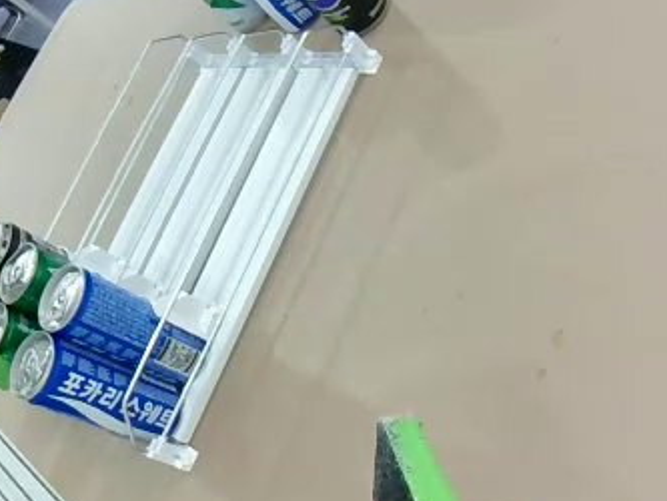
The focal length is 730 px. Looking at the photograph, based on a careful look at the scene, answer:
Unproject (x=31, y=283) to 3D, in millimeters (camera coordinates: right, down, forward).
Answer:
(-230, 25, 524)

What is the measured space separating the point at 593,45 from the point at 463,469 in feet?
1.011

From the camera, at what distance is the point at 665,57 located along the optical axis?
0.456 metres

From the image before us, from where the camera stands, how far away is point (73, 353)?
1.567 feet

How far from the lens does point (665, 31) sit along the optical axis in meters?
0.464

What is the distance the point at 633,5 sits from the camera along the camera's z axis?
0.488 metres

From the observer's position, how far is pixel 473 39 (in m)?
0.564

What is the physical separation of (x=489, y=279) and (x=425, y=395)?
0.085 metres

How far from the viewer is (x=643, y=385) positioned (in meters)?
0.383

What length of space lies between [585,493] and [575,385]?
64mm

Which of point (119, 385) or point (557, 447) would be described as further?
point (119, 385)

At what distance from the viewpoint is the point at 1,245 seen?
1.870 ft

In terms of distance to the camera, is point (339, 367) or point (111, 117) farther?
point (111, 117)

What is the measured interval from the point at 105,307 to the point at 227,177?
20.9 centimetres

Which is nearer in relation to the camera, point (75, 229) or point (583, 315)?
point (583, 315)

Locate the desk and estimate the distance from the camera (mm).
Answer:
(627, 161), 445 mm

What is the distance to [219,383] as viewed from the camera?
56.3 cm

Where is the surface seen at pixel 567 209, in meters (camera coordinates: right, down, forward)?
(0.152, -0.027, 0.457)
